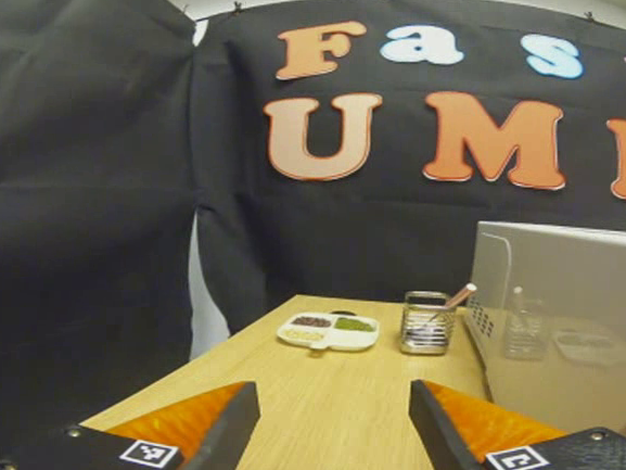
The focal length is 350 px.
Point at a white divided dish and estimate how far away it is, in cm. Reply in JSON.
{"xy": [305, 331], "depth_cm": 59.8}
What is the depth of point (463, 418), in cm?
10.8
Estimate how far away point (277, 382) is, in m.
0.423
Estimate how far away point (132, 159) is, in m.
0.754
